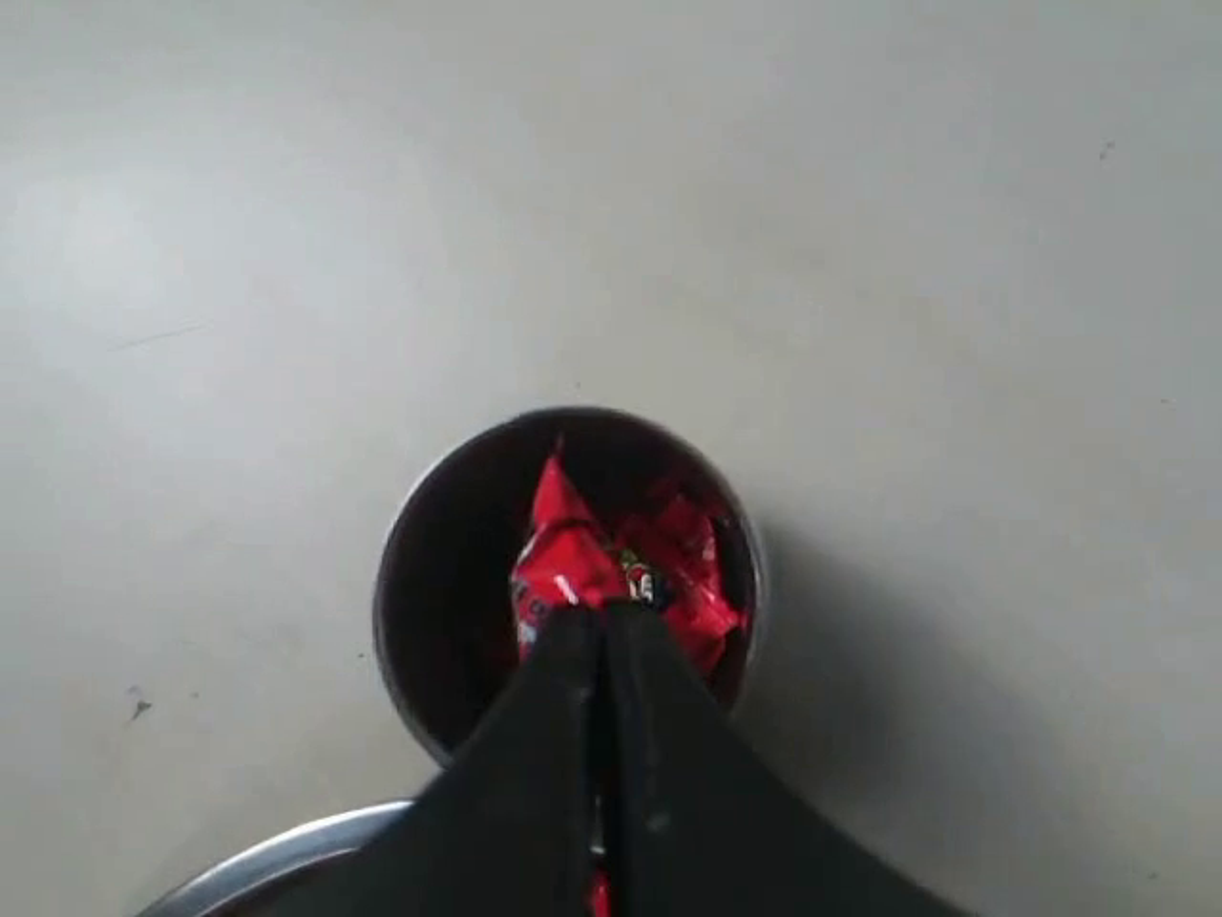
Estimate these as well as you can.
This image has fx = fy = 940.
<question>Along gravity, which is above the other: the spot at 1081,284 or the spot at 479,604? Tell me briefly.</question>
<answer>It's the spot at 479,604.</answer>
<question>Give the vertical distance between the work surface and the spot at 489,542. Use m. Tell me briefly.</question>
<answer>Its height is 0.047 m.</answer>
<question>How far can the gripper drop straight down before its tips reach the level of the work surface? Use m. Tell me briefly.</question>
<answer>The tips are 0.112 m up.</answer>
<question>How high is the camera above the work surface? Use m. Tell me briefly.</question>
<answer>It's 0.235 m up.</answer>
